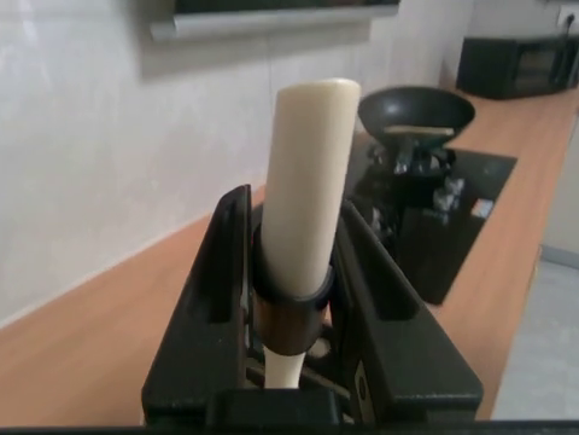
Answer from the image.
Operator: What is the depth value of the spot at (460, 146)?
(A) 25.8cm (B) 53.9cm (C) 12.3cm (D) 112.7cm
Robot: (D)
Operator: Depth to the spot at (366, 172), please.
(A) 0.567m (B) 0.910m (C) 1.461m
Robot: (B)
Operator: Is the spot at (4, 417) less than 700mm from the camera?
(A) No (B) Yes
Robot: (B)
